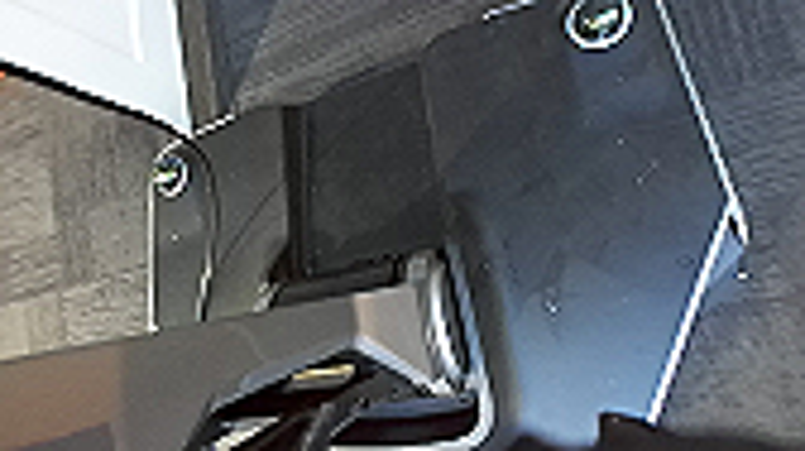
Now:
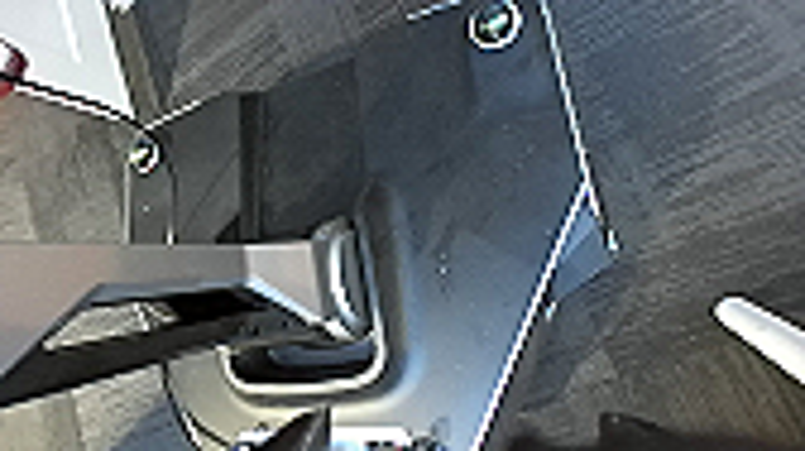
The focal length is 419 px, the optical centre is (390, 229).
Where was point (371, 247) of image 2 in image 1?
[467, 282]
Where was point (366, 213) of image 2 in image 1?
[461, 242]
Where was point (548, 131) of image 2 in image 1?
[676, 143]
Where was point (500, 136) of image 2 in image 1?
[614, 149]
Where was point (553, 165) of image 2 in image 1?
[686, 182]
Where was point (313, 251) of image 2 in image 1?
[418, 296]
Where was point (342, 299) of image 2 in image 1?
[448, 352]
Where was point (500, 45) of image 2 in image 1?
[606, 44]
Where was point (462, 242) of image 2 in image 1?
[574, 274]
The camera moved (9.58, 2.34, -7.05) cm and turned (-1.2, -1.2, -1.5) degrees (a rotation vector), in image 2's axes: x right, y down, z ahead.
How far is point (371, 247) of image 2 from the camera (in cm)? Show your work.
Match in image 1: (467, 282)
Lens distortion: small
Without the rotation = (467, 282) rotated by (1.2, 1.2, 1.5) degrees = (475, 275)
Disparity in x = 475 - 371 = 104 px
Pixels from centre = 475 - 390 = 85 px
Depth = (focal length × move right - pixels from centre × move ahead) / disparity = (419 × 9.58 - 85 × (-7.05)) / 104 = (4014.02 - (-599.25)) / 104 = 4613.27 / 104 = 44.4 cm
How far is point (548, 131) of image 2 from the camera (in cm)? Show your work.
Match in image 1: (676, 143)
Lens distortion: small
Without the rotation = (676, 143) rotated by (1.2, 1.2, 1.5) degrees = (693, 140)
Disparity in x = 693 - 548 = 145 px
Pixels from centre = 693 - 390 = 303 px
Depth = (focal length × move right - pixels from centre × move ahead) / disparity = (419 × 9.58 - 303 × (-7.05)) / 145 = (4014.02 - (-2136.15)) / 145 = 6150.17 / 145 = 42.4 cm
